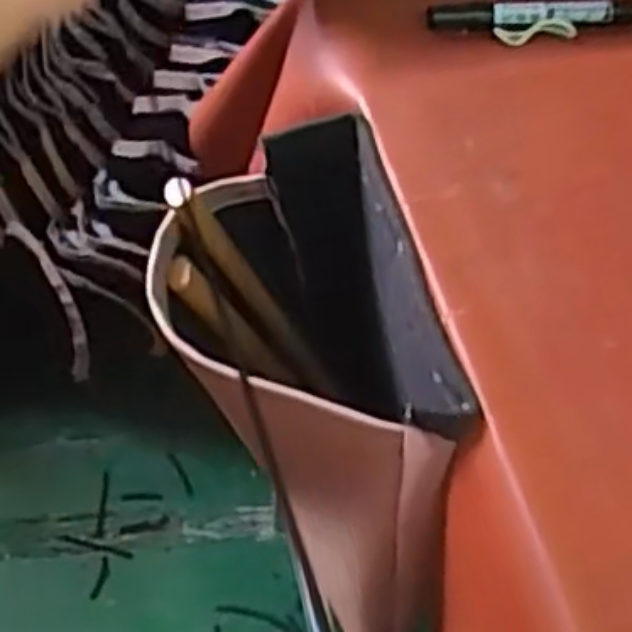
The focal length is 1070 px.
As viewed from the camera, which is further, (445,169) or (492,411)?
(445,169)

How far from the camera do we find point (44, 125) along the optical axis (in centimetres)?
122.9

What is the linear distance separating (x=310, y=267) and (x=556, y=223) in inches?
6.62

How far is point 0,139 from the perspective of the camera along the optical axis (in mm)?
1238

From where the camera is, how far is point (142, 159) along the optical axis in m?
1.16

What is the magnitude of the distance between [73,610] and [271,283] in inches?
23.93

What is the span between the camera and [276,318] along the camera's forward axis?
0.68 metres

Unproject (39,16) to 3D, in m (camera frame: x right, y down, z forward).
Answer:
(-0.093, -0.100, 0.362)

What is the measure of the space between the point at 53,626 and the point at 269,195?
676 mm

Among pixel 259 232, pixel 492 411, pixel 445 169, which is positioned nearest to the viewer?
pixel 492 411

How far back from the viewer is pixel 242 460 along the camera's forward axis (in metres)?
1.23

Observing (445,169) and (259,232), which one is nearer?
(445,169)

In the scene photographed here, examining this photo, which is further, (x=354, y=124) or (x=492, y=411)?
(x=354, y=124)

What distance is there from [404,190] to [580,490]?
0.598ft

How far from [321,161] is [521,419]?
20.6cm

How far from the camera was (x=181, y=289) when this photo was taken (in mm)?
607

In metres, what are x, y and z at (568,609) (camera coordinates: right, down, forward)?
(0.103, 0.121, 0.433)

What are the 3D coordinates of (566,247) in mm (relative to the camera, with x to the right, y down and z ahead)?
(125, -34, 542)

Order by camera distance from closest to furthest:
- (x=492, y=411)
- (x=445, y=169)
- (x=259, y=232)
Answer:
(x=492, y=411), (x=445, y=169), (x=259, y=232)

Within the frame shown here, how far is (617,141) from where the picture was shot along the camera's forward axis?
0.59 metres

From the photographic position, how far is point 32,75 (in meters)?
1.19

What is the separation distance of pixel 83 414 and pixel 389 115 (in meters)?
0.76

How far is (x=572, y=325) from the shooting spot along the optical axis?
51.0 centimetres
